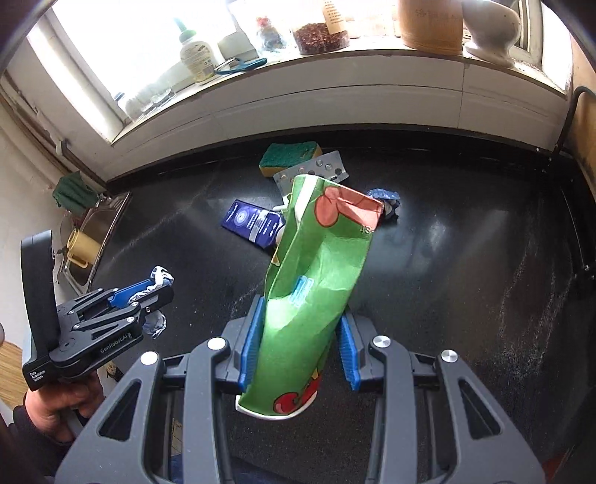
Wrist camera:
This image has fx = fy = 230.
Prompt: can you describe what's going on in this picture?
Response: a gripper is working over a shiny black counter below a bright window, with a crumpled green item between its jaws. a sponge, a blue packet and a perforated metal piece lie on the counter behind it. on the left, a hand holds a second gripper, and bottles and jars line the windowsill.

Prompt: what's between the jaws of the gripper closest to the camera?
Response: a crumpled green paper cup with red designs

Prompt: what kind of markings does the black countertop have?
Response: it has pale, whitish streaks and smudges, most noticeable on the right side.

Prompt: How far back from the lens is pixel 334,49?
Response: 23.1 centimeters

